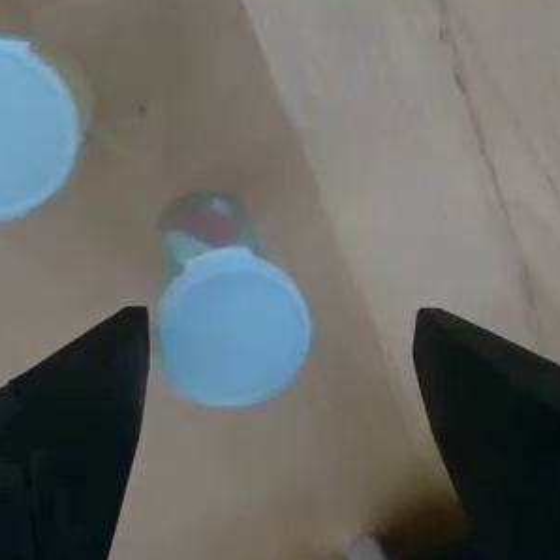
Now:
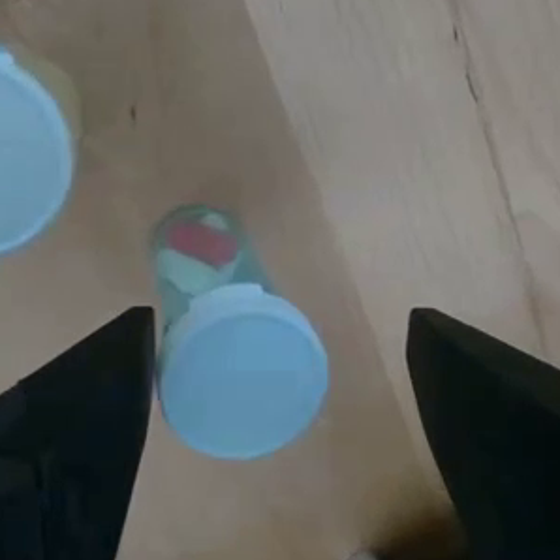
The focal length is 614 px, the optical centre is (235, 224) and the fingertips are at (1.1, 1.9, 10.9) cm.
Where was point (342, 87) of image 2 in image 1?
[337, 82]
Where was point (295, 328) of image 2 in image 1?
[281, 287]
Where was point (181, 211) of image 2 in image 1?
[188, 197]
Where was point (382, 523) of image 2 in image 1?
[382, 510]
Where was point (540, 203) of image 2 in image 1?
[529, 193]
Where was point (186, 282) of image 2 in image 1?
[187, 255]
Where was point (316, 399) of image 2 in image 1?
[302, 353]
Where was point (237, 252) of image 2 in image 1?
[239, 234]
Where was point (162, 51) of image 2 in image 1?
[170, 51]
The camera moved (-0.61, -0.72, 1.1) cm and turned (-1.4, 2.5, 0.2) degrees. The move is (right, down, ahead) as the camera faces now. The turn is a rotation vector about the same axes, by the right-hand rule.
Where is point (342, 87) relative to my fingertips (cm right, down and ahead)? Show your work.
Match in image 1: (337, 82)
Lens distortion: small
Without the rotation = (337, 82) rotated by (1.4, -2.5, -0.2) degrees = (310, 67)
Parallax in x = 310 - 342 = -32 px
Pixels from centre = 310 - 235 = 75 px
Depth = (focal length * move right - pixels from centre * move ahead) / parallax = (614 * (-0.61) - 75 * 1.1) / (-32) = (-374.54 - 82.5) / (-32) = -457.04 / (-32) = 14.3 cm
Right of the camera = (x - centre x) * depth / focal length = (342 - 235) * 14.3 / 614 = 2.5 cm
Down from the camera = (y - centre y) * depth / focal length = (87 - 224) * 14.3 / 614 = -3.2 cm
From the fingertips = (right, down, depth) - fingertips = (2.5, -3.2, 14.3) - (1.1, 1.9, 10.9) = (1.4, -5.1, 3.4) cm
Would the fingertips close on that exact spot? no
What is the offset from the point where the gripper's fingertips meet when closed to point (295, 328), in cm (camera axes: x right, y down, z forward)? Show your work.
Match in image 1: (281, 287)
Lens distortion: small
Without the rotation = (281, 287) rotated by (1.4, -2.5, -0.2) degrees = (254, 272)
Parallax in y = 272 - 328 = -56 px
Pixels from centre = 272 - 224 = 48 px
Depth = (focal length * move down - pixels from centre * move ahead) / parallax = (614 * (-0.72) - 48 * 1.1) / (-56) = (-442.08 - 52.8) / (-56) = -494.88 / (-56) = 8.8 cm
Right of the camera = (x - centre x) * depth / focal length = (295 - 235) * 8.8 / 614 = 0.9 cm
Down from the camera = (y - centre y) * depth / focal length = (328 - 224) * 8.8 / 614 = 1.5 cm
From the fingertips = (right, down, depth) - fingertips = (0.9, 1.5, 8.8) - (1.1, 1.9, 10.9) = (-0.2, -0.4, -2.1) cm
Would the fingertips close on that exact spot? maybe
